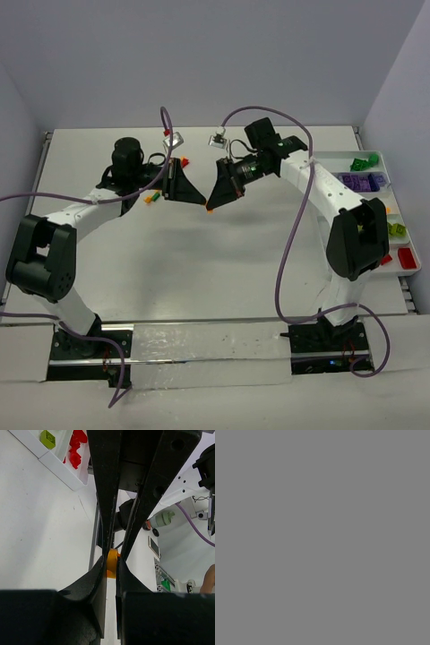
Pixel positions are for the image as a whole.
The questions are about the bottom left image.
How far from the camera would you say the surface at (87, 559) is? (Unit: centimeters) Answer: Measured from the camera, the surface at (87, 559) is 48.6 cm away.
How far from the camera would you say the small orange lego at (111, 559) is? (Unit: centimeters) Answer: Measured from the camera, the small orange lego at (111, 559) is 13.4 cm away.
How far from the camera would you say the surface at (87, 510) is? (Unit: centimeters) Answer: Measured from the camera, the surface at (87, 510) is 55.9 cm away.
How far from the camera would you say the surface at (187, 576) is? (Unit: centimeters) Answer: Measured from the camera, the surface at (187, 576) is 183.0 cm away.
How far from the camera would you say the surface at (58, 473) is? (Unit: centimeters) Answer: Measured from the camera, the surface at (58, 473) is 47.0 cm away.
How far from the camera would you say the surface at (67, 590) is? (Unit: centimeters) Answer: Measured from the camera, the surface at (67, 590) is 7.8 cm away.
